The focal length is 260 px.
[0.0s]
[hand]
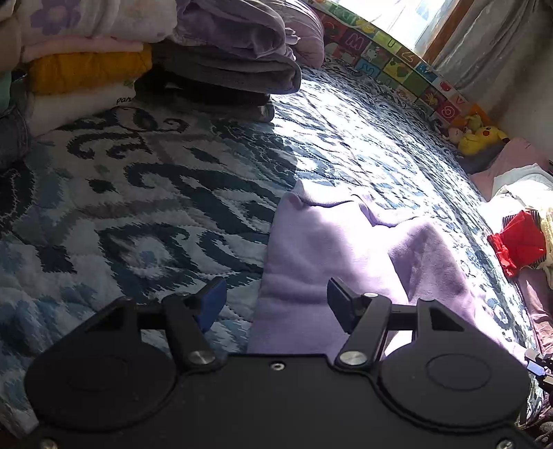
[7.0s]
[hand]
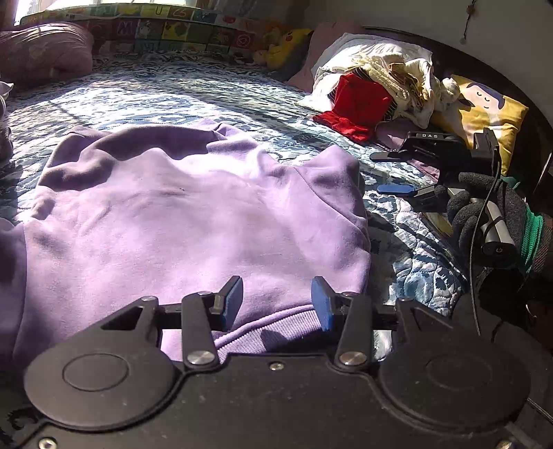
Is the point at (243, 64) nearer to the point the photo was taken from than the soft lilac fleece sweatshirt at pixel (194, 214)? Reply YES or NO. NO
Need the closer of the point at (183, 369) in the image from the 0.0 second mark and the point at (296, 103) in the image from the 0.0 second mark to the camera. point at (183, 369) in the image from the 0.0 second mark
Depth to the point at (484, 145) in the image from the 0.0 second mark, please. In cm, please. 131.2
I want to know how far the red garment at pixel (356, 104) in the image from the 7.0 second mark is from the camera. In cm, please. 79.4
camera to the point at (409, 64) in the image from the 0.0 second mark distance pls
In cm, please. 133.4
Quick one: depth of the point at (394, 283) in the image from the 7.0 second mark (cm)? 28.1
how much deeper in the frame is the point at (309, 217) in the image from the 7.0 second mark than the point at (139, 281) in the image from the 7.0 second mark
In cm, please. 11.2
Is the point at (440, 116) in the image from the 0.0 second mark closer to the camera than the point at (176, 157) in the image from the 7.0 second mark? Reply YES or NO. NO
